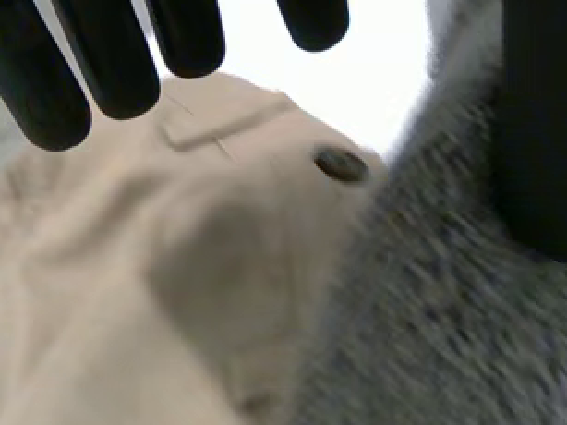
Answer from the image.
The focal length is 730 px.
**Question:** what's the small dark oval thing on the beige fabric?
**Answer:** It looks like a dark button.

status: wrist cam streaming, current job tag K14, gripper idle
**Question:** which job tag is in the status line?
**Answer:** The job tag is K14.

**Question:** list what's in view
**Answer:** Beige fabric with a dark button, a fuzzy grey textile, black gripper fingers and a bright white background area.

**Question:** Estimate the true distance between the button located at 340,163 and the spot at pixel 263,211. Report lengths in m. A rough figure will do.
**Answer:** 0.03 m

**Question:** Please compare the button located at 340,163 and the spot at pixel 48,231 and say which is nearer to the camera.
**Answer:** The button located at 340,163

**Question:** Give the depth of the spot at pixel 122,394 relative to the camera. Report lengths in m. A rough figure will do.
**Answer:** 0.19 m

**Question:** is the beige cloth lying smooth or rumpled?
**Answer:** Rumpled, with soft folds

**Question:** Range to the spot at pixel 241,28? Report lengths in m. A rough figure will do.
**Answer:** 0.48 m

